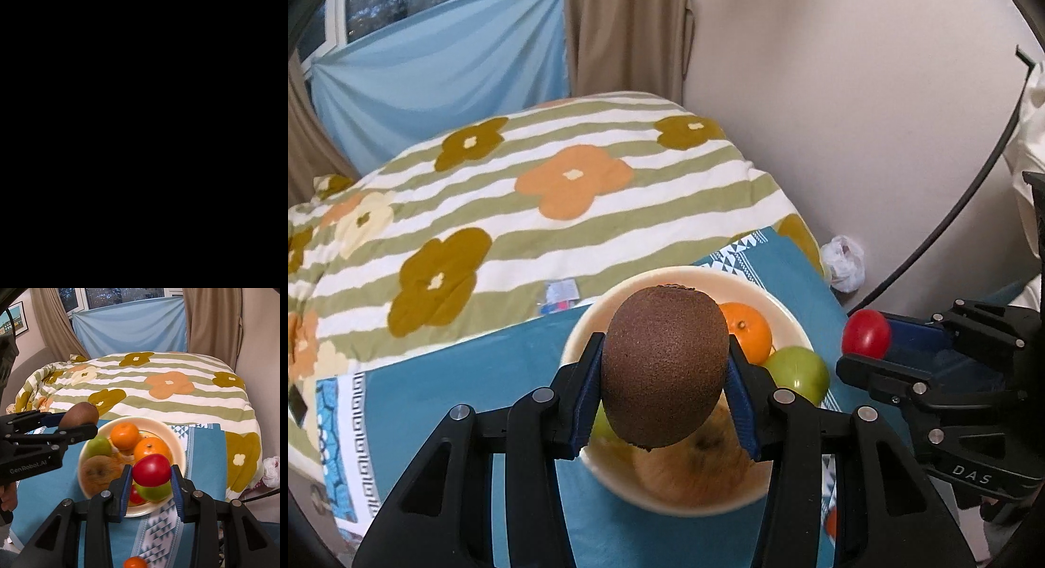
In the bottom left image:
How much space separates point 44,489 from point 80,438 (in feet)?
0.824

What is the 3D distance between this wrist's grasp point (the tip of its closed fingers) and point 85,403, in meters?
0.112

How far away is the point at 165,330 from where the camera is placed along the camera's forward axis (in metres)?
1.075

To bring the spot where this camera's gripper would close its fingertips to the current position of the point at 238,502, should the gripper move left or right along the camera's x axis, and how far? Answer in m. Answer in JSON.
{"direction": "right", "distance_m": 0.050}

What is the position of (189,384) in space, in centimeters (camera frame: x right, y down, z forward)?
(27.6, -24.9, 68.2)

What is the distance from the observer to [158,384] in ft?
2.362

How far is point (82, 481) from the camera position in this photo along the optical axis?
0.574 feet

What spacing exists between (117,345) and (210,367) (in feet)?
3.483

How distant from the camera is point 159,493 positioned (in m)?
0.155

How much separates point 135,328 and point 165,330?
1.049 ft

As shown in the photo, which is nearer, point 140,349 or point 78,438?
point 78,438

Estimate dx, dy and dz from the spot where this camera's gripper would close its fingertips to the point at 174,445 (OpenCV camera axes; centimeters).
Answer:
(5.2, -1.2, 10.9)

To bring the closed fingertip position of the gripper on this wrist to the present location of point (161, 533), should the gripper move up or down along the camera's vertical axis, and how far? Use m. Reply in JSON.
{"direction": "down", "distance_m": 0.126}

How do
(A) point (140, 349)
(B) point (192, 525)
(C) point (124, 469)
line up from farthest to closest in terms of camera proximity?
(A) point (140, 349)
(B) point (192, 525)
(C) point (124, 469)

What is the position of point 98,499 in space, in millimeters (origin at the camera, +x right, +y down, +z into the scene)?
(-26, 43, 70)

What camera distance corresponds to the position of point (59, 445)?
3.83 inches

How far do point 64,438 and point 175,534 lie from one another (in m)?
0.208

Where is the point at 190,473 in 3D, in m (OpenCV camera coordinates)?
(0.090, 0.082, 0.216)

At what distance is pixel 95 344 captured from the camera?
1.315 m

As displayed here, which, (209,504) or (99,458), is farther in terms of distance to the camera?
(99,458)

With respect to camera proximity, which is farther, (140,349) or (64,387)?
(140,349)

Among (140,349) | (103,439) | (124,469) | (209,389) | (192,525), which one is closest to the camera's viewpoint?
(124,469)

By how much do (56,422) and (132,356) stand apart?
1.047 m

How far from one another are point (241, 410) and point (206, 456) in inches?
17.57

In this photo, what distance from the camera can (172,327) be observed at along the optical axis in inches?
40.61

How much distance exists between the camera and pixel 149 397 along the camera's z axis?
0.665m

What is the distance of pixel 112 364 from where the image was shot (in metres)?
1.024
